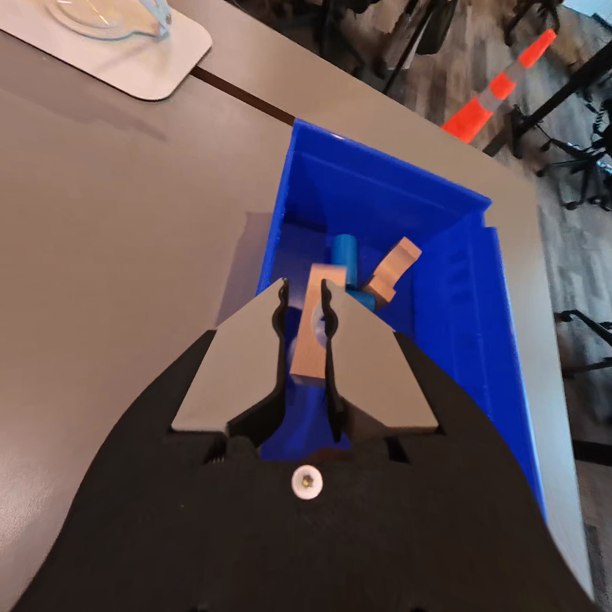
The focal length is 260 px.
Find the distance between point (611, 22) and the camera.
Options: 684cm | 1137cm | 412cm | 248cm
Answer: 412cm
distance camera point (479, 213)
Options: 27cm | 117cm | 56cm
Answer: 27cm
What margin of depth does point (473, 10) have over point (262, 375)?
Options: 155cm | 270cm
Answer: 270cm
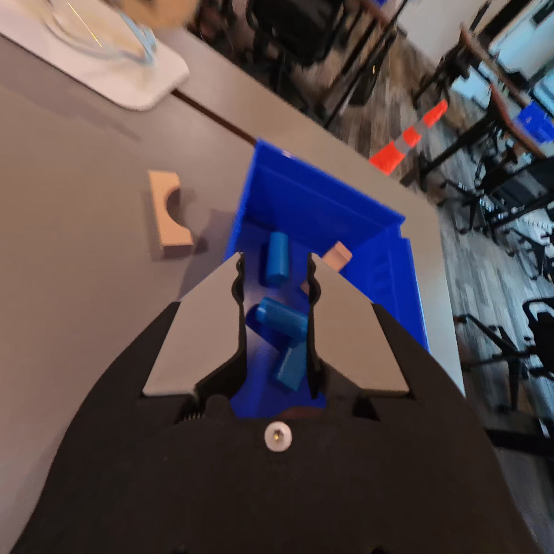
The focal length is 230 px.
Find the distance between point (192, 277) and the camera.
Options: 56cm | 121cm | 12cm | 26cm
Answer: 26cm
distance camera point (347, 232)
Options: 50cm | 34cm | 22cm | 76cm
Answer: 34cm
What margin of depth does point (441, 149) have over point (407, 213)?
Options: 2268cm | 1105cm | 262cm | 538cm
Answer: 262cm
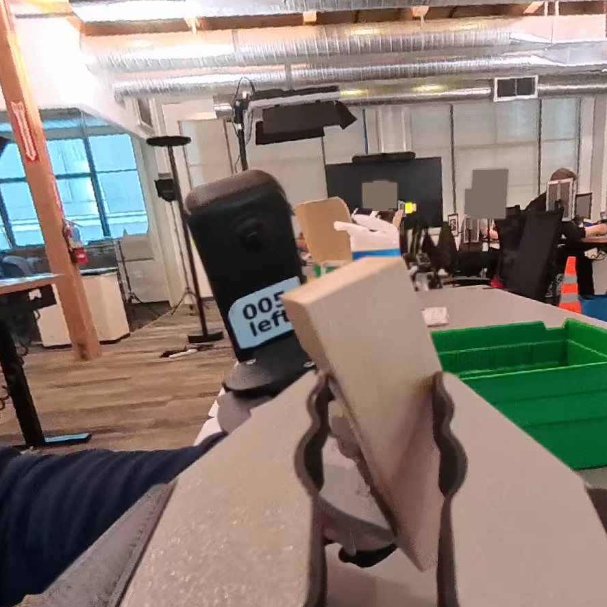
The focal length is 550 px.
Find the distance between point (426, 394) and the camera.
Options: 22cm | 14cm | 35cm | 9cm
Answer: 14cm
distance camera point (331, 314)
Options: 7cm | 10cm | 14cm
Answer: 14cm
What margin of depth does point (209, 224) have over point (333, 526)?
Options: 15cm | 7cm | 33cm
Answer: 7cm
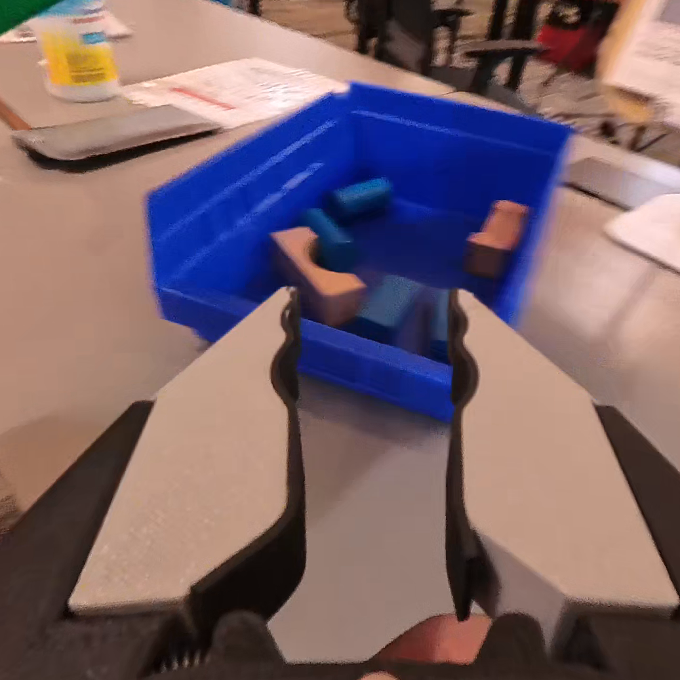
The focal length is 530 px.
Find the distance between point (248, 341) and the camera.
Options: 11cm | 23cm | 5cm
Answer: 11cm
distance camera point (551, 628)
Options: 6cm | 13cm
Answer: 6cm
